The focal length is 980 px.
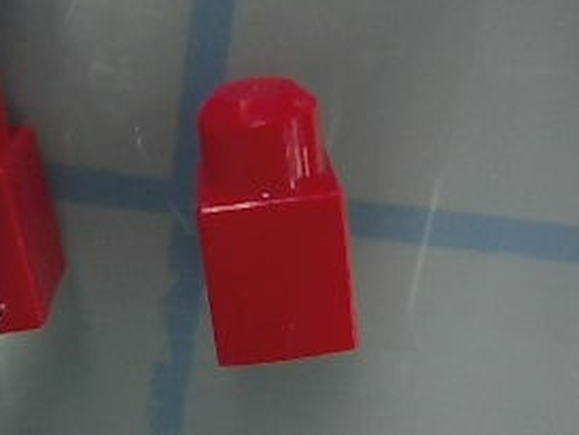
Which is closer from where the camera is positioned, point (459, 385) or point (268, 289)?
point (268, 289)

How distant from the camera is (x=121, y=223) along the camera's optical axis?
0.242 metres

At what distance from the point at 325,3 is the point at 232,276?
68mm

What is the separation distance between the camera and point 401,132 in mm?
241

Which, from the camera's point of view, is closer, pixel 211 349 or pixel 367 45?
pixel 367 45

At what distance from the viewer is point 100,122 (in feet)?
0.762

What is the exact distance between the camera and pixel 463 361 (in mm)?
266

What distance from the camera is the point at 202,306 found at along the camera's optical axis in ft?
0.829

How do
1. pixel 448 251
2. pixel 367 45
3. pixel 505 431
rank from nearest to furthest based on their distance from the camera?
1. pixel 367 45
2. pixel 448 251
3. pixel 505 431

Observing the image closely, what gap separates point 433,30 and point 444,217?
4.8cm

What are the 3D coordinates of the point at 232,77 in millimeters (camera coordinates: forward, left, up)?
(231, 14, 33)

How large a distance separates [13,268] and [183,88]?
60mm

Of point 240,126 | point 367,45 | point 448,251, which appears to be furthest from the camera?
point 448,251

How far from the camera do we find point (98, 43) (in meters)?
0.225

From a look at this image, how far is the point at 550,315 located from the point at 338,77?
8.5cm

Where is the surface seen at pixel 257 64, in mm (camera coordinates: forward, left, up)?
(231, 7, 36)

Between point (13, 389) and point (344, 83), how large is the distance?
0.116 m

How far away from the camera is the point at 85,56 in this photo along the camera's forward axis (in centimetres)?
22.6

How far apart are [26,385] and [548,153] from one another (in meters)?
0.145

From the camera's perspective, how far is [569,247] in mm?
256

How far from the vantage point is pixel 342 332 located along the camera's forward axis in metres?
0.214

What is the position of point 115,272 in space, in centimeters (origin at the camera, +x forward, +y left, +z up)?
(24.7, 4.4, -1.4)

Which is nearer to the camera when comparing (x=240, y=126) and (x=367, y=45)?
(x=240, y=126)
